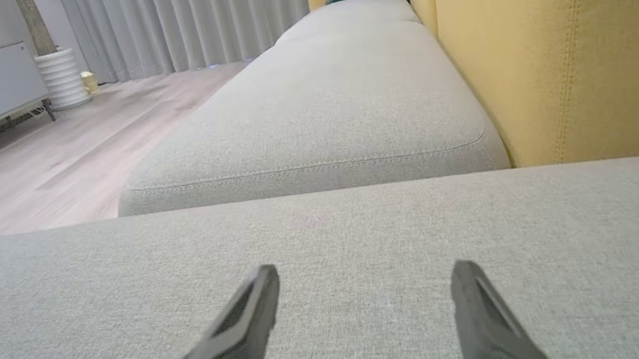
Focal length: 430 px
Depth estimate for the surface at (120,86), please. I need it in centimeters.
~375 centimeters.
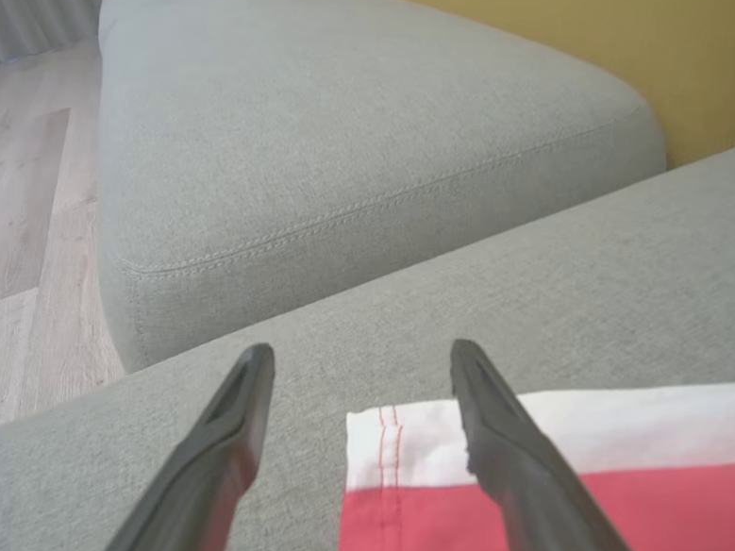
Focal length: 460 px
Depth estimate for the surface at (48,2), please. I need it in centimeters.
~263 centimeters.
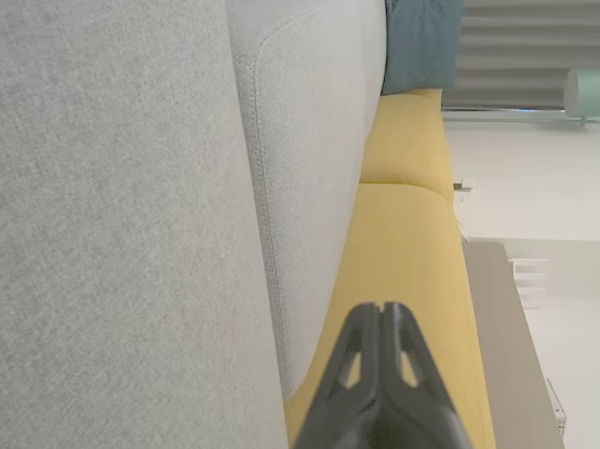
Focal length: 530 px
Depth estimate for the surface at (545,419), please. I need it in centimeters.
~115 centimeters.
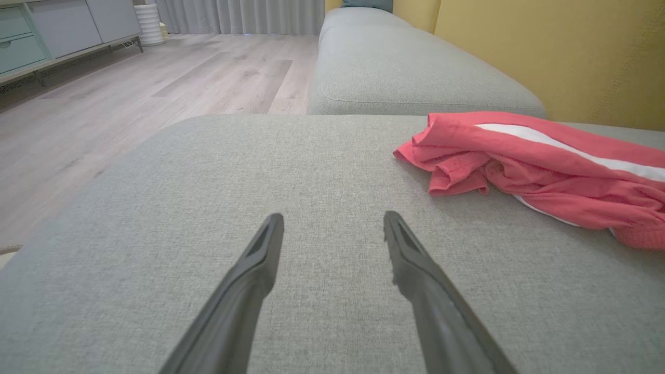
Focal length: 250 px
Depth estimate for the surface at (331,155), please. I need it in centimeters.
~28 centimeters.
